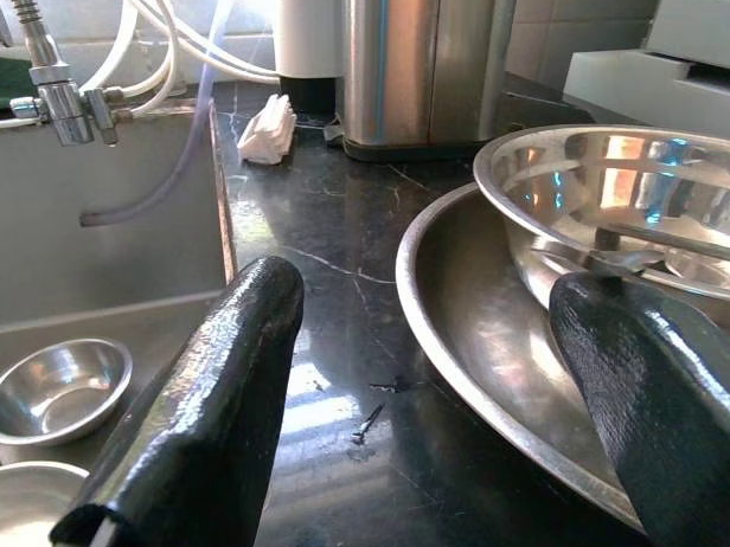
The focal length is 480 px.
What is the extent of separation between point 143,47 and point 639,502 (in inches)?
20.31

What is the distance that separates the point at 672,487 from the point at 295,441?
10.0cm

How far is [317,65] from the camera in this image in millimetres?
397

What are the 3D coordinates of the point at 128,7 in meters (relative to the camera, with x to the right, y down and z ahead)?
(-0.216, -0.243, 0.427)

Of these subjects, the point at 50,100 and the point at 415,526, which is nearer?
the point at 415,526

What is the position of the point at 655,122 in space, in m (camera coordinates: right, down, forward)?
(0.277, -0.144, 0.447)

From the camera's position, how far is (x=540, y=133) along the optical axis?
0.203 m

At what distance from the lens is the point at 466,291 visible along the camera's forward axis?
0.176 meters

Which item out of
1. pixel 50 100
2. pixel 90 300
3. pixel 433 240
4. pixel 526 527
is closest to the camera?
pixel 526 527

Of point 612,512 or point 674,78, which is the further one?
point 674,78

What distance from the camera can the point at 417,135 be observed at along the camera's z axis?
1.052ft

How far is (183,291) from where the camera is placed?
1.871ft

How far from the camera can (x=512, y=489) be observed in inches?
5.04

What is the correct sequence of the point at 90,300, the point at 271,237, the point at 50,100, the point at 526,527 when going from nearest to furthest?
the point at 526,527
the point at 271,237
the point at 50,100
the point at 90,300

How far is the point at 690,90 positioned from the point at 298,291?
1.543ft

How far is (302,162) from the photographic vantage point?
0.328 m

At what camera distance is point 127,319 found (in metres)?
0.548

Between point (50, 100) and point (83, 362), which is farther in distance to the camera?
point (83, 362)

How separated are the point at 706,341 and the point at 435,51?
27.1cm

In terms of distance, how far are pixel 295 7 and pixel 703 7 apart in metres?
0.341

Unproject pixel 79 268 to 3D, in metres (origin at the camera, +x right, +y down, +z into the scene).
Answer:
(-0.312, -0.006, 0.519)

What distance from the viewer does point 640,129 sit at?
20.6 centimetres

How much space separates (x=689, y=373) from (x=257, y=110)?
411 mm
